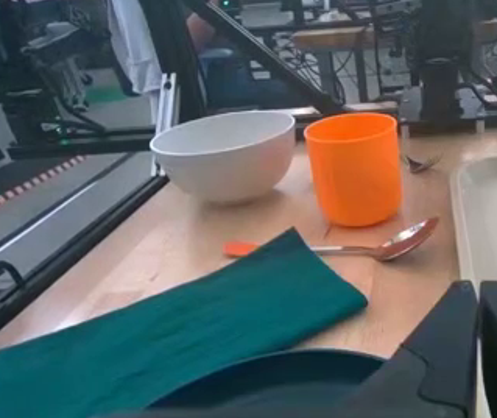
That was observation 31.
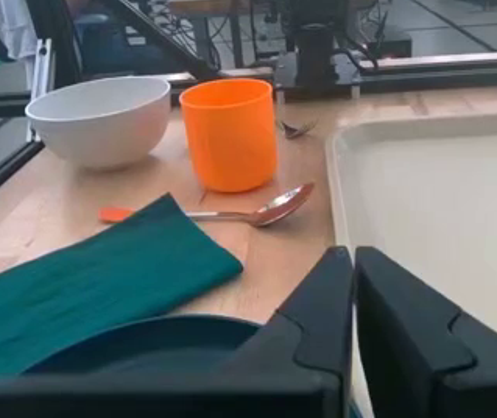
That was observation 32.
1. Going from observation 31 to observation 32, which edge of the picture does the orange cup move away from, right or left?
right
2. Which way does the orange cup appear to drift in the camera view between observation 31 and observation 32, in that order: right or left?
left
